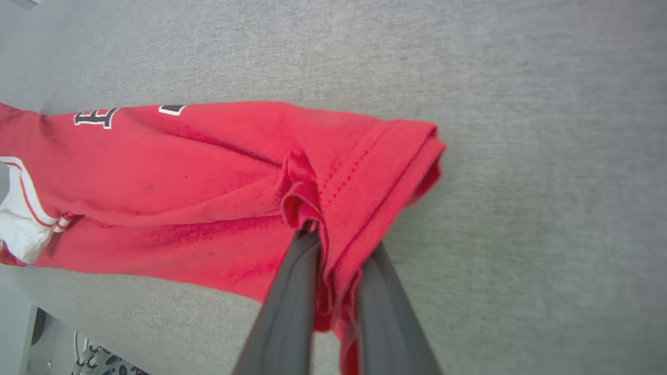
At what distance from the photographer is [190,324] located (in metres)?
0.17

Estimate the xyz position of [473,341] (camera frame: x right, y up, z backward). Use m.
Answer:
(0.065, -0.072, -0.112)

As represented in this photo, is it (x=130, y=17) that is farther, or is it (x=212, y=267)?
(x=130, y=17)

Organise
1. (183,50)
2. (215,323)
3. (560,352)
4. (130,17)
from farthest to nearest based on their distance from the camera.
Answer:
1. (130,17)
2. (183,50)
3. (215,323)
4. (560,352)

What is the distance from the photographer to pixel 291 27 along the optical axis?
16.7 centimetres

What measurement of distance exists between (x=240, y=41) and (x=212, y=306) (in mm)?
183

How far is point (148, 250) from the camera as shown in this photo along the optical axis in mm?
186

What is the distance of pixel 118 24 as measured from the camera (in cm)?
25.3

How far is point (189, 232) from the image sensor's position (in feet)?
0.56

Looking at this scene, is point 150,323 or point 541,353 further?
point 150,323

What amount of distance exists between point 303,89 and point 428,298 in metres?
0.13

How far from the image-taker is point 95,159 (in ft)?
0.69

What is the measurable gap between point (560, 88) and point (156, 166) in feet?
0.81

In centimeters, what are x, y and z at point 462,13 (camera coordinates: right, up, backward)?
(7.0, 9.0, -13.2)

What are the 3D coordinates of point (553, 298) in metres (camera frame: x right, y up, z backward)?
(0.094, -0.049, -0.103)

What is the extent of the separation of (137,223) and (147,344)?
0.09m

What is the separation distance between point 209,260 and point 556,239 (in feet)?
0.62

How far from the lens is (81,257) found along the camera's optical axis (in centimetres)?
21.7

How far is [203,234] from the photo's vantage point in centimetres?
16.8

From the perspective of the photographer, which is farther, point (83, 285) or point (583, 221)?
point (83, 285)

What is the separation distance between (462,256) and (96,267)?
0.917 feet

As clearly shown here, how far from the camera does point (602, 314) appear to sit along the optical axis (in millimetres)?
96

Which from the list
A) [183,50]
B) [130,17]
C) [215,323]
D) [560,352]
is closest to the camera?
[560,352]
